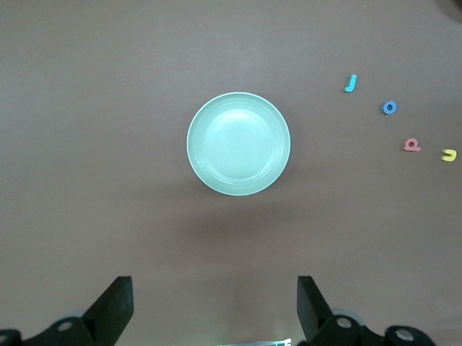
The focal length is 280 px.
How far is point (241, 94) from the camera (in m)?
0.510
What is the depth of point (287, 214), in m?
0.587
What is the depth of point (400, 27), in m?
0.512
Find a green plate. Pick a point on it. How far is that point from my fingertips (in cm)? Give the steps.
Where the fingertips would meet: pixel (215, 281), depth ≈ 16.4 cm
Green plate: pixel (198, 166), depth ≈ 54.5 cm
Ahead = object depth − fingertip depth = 54.5 − 16.4 = 38.1 cm
Right of the fingertips ≈ -5.6 cm
Down from the fingertips ≈ -8.2 cm
Distance = √(ahead² + right² + down²) = √(38.1² + (-5.6)² + (-8.2)²) = 39.4 cm
